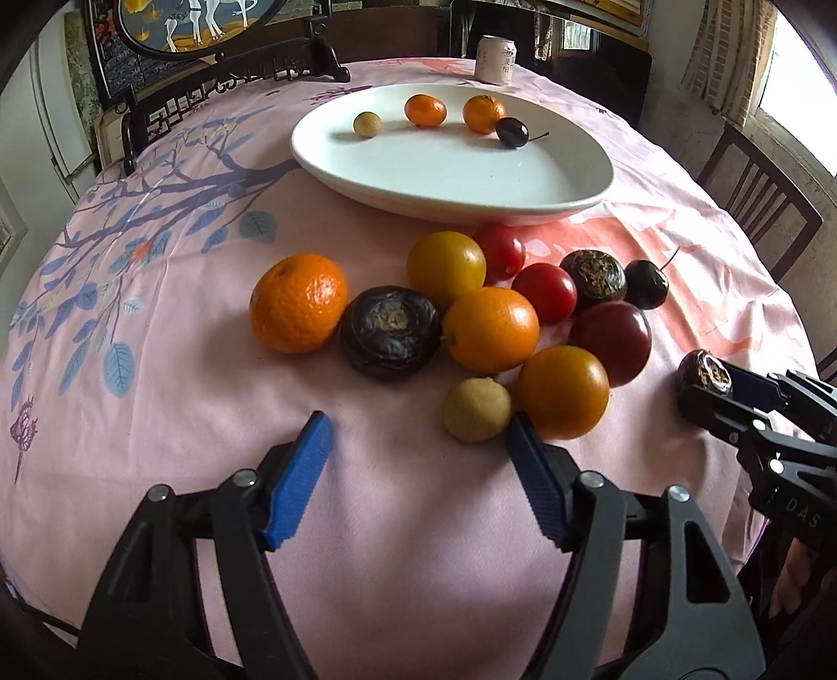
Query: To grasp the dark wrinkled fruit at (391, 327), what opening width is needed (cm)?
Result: 3.9 cm
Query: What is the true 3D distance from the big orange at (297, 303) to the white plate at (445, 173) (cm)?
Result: 15.5 cm
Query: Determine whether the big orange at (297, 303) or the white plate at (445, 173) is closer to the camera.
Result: The big orange
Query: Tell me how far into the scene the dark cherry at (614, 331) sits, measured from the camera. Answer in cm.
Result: 11.3 cm
